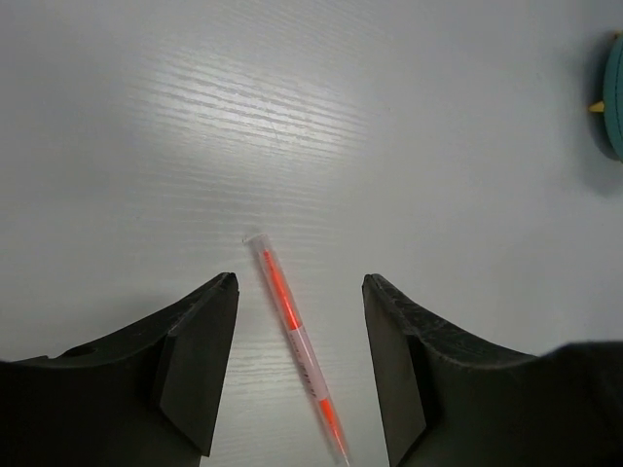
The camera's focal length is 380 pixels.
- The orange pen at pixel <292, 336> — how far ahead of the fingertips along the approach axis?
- Approx. 0.9 centimetres.
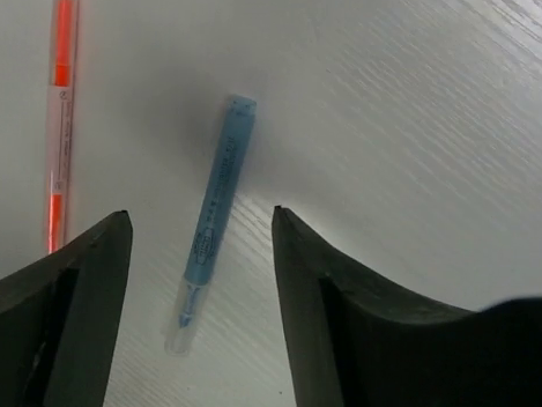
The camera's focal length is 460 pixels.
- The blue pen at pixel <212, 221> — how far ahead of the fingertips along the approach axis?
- Approx. 2.1 centimetres.
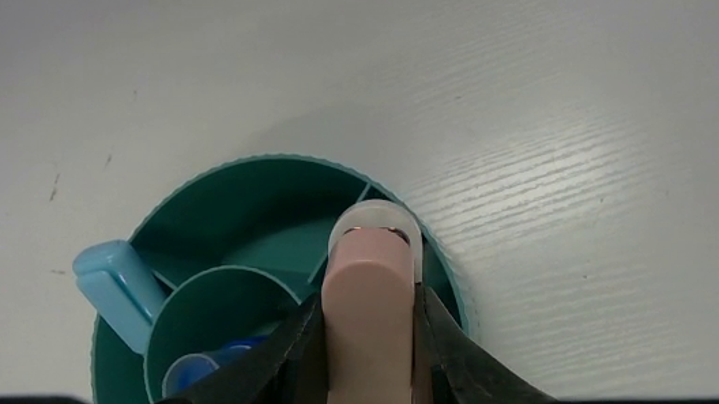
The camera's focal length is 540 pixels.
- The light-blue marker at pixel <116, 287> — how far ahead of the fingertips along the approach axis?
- Approx. 2.7 centimetres.
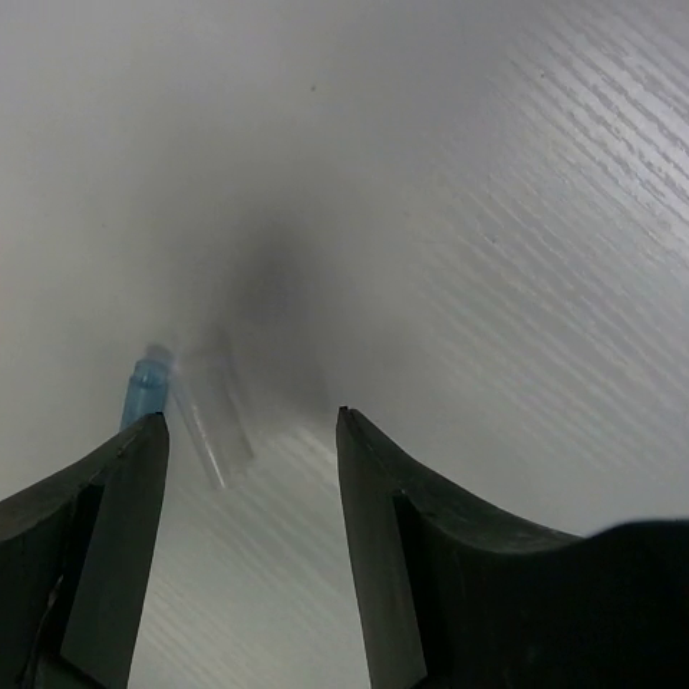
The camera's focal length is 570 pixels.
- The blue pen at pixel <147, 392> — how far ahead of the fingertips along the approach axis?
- Approx. 2.0 centimetres.
